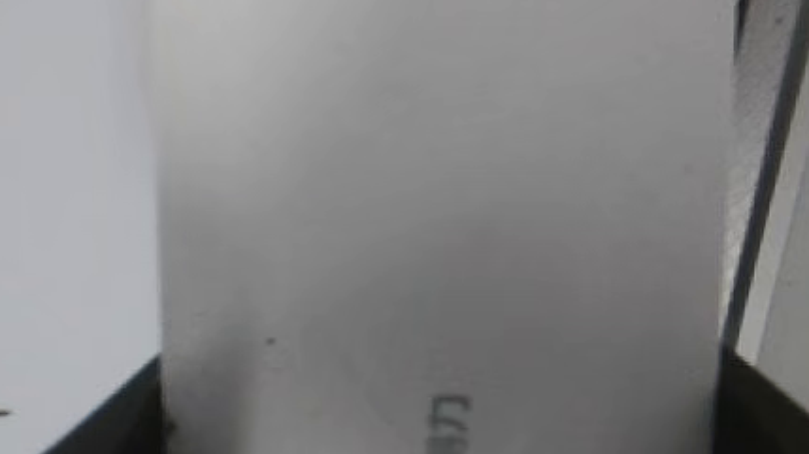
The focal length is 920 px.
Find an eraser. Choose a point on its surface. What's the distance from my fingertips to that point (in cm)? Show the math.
Where the fingertips would meet: at (438, 406), depth: about 12.1 cm
Eraser: at (444, 172), depth: about 10.1 cm
Forward = object depth - fingertip depth = 10.1 - 12.1 = -2.0 cm
Right of the fingertips: about 0.1 cm
Down from the fingertips: about -3.0 cm
Straight-line distance = sqrt(forward^2 + right^2 + down^2) = sqrt((-2.0)^2 + 0.1^2 + (-3.0)^2) = 3.6 cm
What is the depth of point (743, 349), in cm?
19.0
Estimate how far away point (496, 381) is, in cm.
10.3
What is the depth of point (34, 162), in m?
0.18
